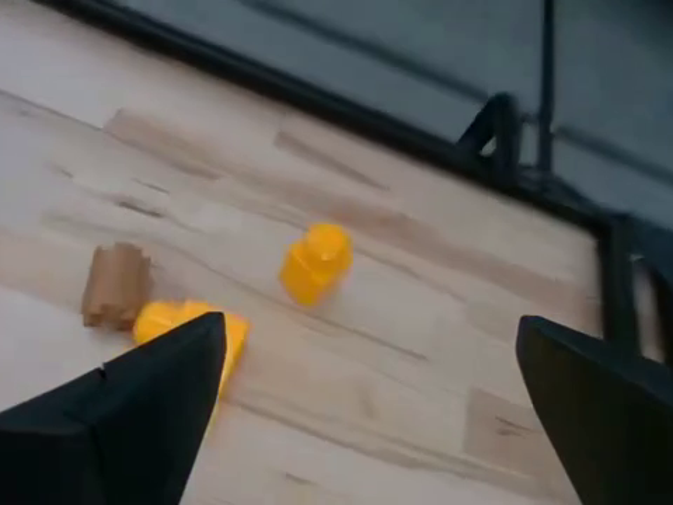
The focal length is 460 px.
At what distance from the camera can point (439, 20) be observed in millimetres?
2240

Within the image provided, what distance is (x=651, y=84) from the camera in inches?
98.87

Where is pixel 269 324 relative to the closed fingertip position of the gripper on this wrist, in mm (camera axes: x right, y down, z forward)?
(-52, 28, 186)

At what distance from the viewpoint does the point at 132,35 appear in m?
0.381

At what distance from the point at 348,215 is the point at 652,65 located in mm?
3093

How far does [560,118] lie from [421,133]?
201.9cm

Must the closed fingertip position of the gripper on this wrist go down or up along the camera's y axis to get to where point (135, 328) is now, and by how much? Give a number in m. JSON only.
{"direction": "down", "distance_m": 0.024}

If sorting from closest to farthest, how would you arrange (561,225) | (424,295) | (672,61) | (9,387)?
(9,387)
(424,295)
(561,225)
(672,61)

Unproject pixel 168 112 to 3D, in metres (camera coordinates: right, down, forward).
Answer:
(-0.133, -0.111, 0.358)

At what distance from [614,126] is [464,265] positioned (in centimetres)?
229.5

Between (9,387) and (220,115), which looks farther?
(220,115)

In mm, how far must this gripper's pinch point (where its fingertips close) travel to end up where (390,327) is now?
214

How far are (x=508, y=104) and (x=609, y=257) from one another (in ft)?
0.540

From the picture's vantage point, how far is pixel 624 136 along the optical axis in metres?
2.178

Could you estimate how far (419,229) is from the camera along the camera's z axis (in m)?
0.370

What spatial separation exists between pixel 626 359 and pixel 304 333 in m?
0.234

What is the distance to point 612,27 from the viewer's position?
8.925 ft

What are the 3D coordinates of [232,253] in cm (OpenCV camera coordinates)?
(-7.2, 0.0, 31.3)

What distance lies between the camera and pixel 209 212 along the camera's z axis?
32.4 cm

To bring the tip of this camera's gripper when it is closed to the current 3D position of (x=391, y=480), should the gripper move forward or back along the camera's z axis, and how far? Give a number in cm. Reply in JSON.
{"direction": "forward", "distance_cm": 16.0}

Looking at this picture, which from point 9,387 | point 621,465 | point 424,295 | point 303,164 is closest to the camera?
point 621,465

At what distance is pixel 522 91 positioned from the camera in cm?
213.1

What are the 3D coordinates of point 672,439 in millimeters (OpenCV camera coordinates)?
(48, 27, 65)

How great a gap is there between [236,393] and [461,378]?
153 mm

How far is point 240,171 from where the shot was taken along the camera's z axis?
1.144 feet

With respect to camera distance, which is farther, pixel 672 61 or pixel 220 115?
pixel 672 61
